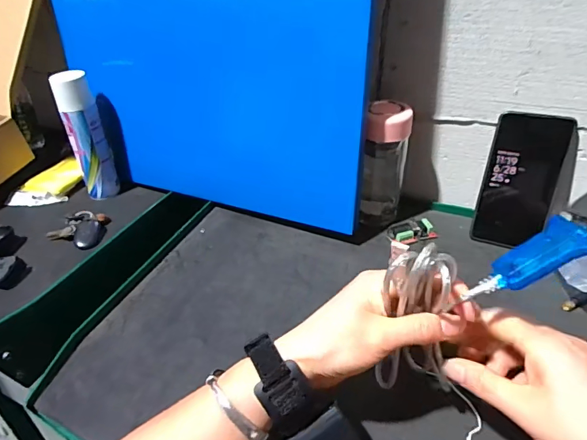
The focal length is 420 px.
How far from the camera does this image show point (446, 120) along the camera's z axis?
0.561 meters

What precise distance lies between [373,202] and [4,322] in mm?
476

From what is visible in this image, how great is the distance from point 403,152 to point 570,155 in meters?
0.186

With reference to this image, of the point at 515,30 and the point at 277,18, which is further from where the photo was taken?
the point at 277,18

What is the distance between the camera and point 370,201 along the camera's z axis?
0.586 meters

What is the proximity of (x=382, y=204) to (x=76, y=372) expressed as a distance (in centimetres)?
42.0

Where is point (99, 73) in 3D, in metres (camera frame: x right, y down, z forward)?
(-0.305, -0.230, 0.625)

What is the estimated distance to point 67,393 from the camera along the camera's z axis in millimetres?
372

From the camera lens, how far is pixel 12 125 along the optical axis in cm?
65.6

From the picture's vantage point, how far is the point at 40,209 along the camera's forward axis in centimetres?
63.5

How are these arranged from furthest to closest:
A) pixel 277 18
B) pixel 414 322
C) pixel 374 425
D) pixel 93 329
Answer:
pixel 277 18, pixel 93 329, pixel 374 425, pixel 414 322

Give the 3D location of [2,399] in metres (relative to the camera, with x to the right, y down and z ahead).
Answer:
(-0.339, 0.210, 0.462)

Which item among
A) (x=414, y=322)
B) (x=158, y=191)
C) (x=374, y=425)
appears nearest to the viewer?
(x=414, y=322)

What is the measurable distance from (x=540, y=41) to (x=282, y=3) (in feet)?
1.366

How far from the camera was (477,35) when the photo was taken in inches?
19.42

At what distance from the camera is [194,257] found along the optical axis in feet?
1.787

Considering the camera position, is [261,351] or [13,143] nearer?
[261,351]

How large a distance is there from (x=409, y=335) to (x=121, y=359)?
0.281m

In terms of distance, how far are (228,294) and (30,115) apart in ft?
1.916

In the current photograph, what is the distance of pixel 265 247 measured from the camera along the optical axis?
56.2 cm

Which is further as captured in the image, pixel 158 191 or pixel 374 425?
pixel 158 191

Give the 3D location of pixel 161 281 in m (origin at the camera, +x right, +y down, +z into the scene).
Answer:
(-0.164, 0.076, 0.504)

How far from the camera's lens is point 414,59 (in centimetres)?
53.7
